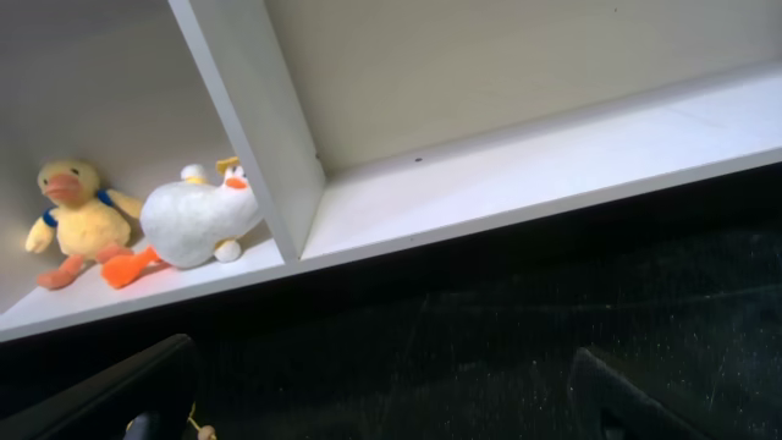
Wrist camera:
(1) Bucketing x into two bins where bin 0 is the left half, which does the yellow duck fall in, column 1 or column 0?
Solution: column 0
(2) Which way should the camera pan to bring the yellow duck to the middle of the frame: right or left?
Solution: left
